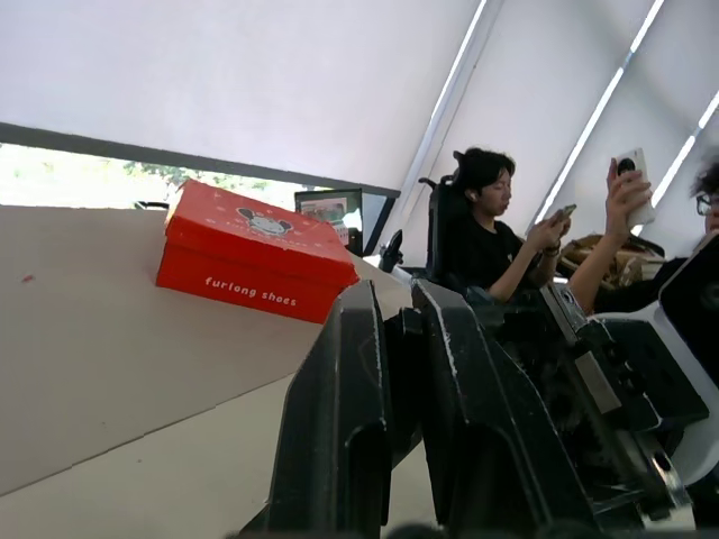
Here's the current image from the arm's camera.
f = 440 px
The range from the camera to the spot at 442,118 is 155 centimeters.
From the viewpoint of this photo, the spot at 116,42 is 68 centimeters away.
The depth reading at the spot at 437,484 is 7 centimeters.
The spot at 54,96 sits 64 centimeters from the camera.
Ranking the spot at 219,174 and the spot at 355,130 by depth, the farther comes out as the spot at 355,130.
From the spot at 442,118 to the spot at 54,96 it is 120 centimeters.
